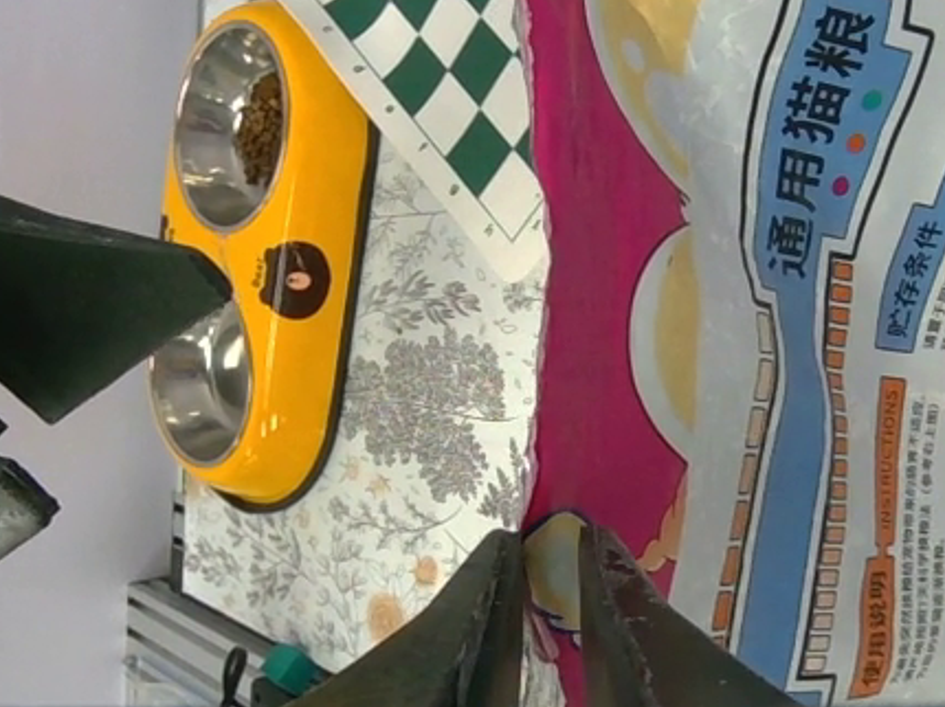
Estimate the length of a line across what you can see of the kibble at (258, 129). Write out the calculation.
Physical size ≈ 7.4 cm
Endpoints: (253, 185), (264, 78)
Apparent size = √((264 − 253)² + (185 − 78)²) = 108 px
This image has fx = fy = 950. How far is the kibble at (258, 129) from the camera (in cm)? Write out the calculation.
Depth = focal length × physical size ÷ apparent size = 950 × 7.4 ÷ 108 = 65.1 cm
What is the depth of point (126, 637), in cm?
87.1
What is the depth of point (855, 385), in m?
0.187
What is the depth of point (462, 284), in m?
0.570
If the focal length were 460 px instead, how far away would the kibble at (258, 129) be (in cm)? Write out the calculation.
Depth = focal length × physical size ÷ apparent size = 460 × 7.4 ÷ 108 = 31.5 cm
